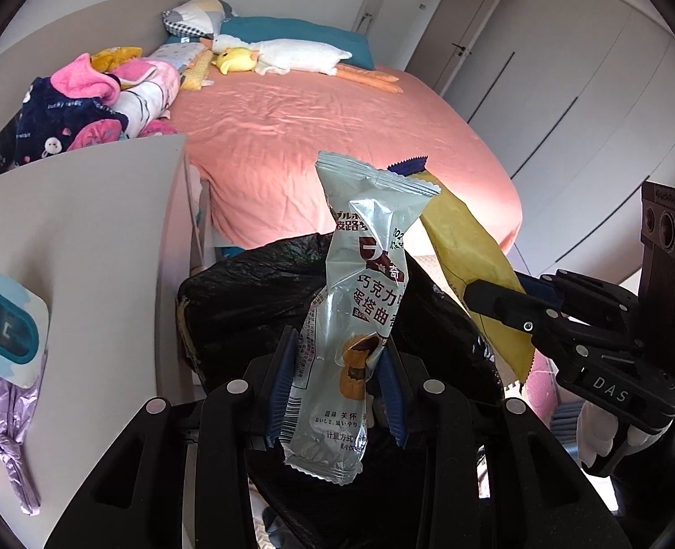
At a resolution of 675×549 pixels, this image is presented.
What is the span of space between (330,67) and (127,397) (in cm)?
158.7

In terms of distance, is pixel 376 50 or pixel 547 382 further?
pixel 376 50

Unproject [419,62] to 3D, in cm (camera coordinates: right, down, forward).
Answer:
(90.2, -232.4, 223.8)

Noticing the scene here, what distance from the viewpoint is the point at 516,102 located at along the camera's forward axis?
1.41 meters

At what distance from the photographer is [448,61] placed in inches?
73.00

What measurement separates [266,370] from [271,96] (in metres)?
1.18

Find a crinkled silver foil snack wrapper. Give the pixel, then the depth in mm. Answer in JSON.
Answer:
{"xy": [359, 302], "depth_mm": 107}

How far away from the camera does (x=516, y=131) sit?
1.50 metres

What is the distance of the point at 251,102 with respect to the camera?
88.1cm

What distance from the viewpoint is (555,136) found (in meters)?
1.22

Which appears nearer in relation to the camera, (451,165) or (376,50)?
(451,165)

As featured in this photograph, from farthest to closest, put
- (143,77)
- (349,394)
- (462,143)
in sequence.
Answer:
(462,143)
(143,77)
(349,394)

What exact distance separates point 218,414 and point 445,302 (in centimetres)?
35.4

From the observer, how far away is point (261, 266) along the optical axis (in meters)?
0.34

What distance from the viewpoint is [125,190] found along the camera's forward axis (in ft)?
0.71

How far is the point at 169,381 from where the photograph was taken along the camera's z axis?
182 mm

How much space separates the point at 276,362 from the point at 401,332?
39.7cm

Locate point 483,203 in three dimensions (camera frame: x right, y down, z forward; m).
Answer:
(0.625, -0.305, 1.034)
